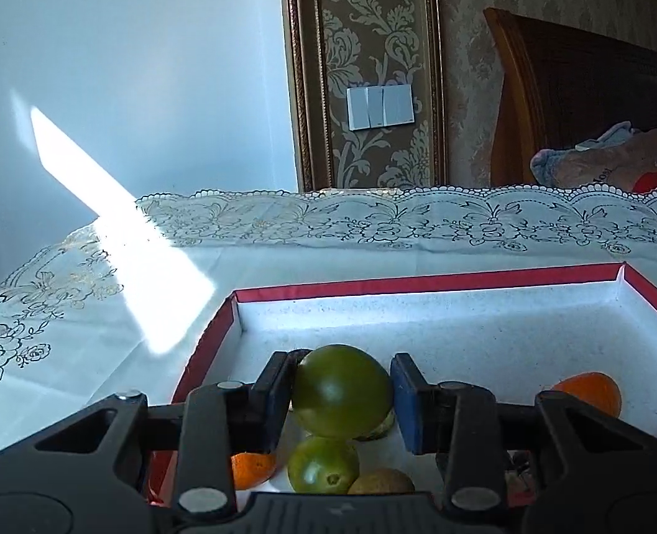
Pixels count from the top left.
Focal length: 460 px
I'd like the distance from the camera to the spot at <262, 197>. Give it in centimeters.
Maybe 67.7 cm.
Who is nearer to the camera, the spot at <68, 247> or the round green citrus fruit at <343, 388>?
The round green citrus fruit at <343, 388>.
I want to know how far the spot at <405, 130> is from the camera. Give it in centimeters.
Approximately 101.5 cm.
